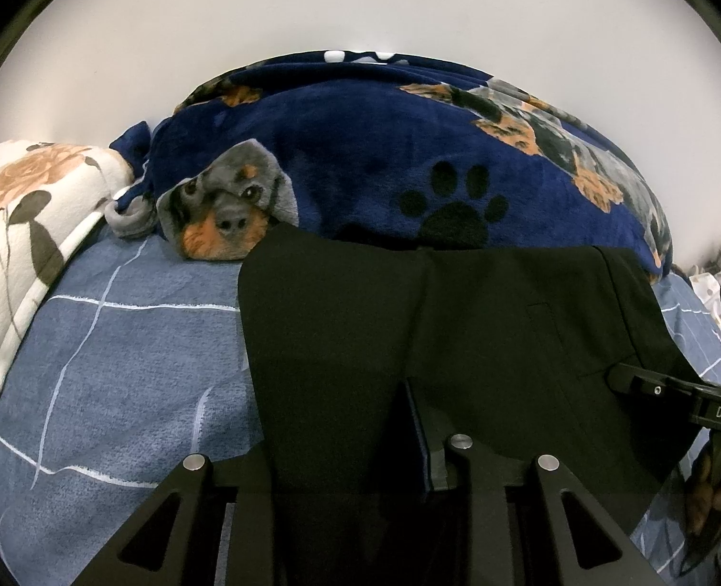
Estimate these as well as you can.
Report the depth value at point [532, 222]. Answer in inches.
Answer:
Close to 7.4 inches.
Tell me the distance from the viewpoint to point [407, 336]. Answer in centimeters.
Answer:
Maybe 12.8 centimeters.
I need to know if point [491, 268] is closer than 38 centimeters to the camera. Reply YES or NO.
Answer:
YES
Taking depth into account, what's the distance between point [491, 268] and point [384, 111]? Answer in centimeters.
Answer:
I get 12.7 centimeters.
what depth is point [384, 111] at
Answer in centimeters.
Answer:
Depth: 17.4 centimeters.
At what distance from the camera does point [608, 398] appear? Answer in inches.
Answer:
4.7 inches.
